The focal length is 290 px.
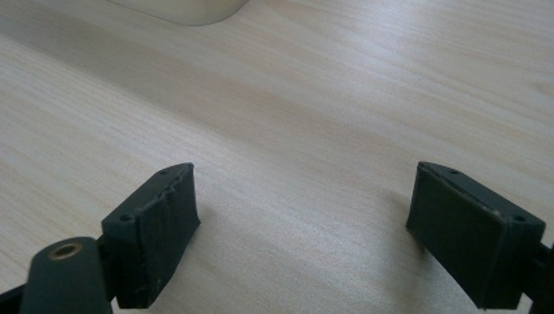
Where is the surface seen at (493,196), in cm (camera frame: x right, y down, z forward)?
(5.0, 0.9, 6.5)

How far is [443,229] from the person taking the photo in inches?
2.93

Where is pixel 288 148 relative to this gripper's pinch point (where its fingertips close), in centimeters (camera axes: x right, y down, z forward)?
(-0.4, -1.0, 0.9)

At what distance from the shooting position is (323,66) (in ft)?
0.472

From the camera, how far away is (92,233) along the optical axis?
10.4 centimetres

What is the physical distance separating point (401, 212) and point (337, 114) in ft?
0.164

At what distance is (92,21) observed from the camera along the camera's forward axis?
0.160 metres

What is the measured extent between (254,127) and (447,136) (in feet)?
0.279

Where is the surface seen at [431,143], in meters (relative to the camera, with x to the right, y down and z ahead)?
(0.067, -0.006, 0.122)

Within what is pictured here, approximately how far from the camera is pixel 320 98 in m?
0.134

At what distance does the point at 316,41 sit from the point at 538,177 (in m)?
0.117

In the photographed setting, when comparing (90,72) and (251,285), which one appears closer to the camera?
(251,285)

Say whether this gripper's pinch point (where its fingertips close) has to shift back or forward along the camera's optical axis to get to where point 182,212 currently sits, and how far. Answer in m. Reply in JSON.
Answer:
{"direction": "back", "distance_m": 0.035}

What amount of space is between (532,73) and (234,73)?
149 millimetres

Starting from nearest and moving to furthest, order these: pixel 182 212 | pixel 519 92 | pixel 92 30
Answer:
pixel 182 212, pixel 519 92, pixel 92 30

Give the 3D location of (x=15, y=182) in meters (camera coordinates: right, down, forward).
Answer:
(-0.105, 0.010, 0.113)

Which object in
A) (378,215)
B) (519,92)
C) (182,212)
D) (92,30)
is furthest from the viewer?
(92,30)

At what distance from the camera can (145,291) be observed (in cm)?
6.4

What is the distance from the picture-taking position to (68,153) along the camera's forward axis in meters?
0.120

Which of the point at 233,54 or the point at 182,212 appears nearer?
the point at 182,212

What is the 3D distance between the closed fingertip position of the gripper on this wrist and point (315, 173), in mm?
8

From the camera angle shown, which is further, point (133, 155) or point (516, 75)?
point (516, 75)

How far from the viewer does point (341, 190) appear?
11.2 centimetres

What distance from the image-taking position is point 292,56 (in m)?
0.147

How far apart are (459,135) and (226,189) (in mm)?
103

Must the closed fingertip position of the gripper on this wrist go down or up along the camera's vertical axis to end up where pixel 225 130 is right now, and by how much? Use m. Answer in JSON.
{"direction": "up", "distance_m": 0.018}

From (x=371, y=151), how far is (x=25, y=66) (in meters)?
0.175
